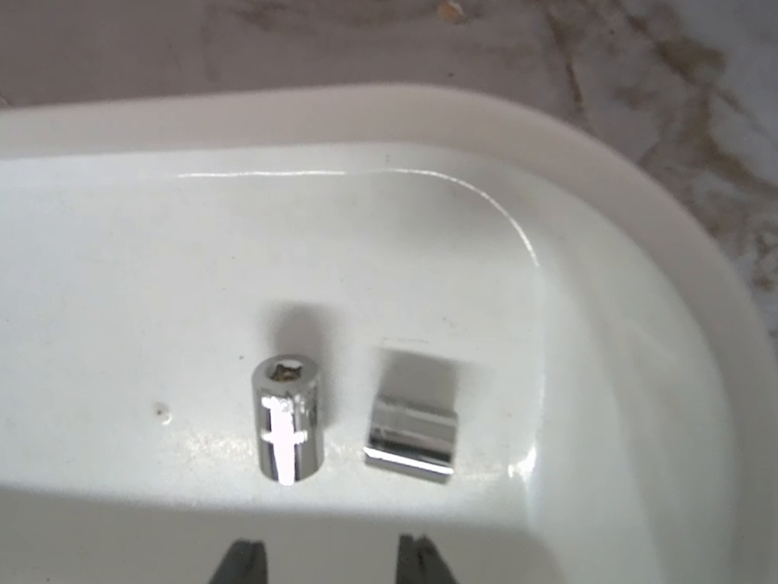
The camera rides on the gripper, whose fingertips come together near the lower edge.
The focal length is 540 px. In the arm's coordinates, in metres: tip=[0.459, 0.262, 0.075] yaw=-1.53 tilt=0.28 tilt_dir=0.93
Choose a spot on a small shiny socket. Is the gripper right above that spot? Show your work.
Small shiny socket: pixel (289, 431)
Where the gripper would land: (380, 405)
Error right in the image ≈ -0.025 m
Error up in the image ≈ -0.008 m
Image right, in the arm's axes = (cos(yaw), sin(yaw)) = (cos(-1.53), sin(-1.53)) = (0.041, -0.999)
Image up, in the arm's axes = (-sin(yaw), cos(yaw)) = (0.999, 0.041)
Move = error right × image right + error up × image up = -0.025 × (0.041, -0.999) + (-0.008) × (0.999, 0.041) = (-0.009, 0.025) m
Target = tip + move = (0.459, 0.262) + (-0.009, 0.025) = (0.450, 0.287) m
Length of the move = √((-0.009)² + 0.025²) = 0.027 m
Lined up (within 0.02 m)? 0.027 ≥ 0.02, so no
